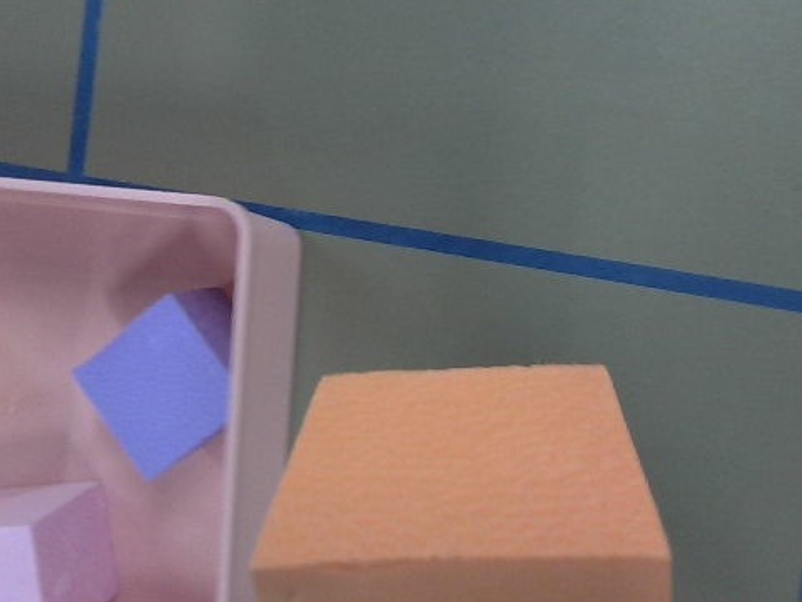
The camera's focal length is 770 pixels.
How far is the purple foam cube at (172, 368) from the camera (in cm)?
34.6
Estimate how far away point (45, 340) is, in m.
0.417
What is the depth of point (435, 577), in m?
0.118
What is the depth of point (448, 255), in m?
0.381
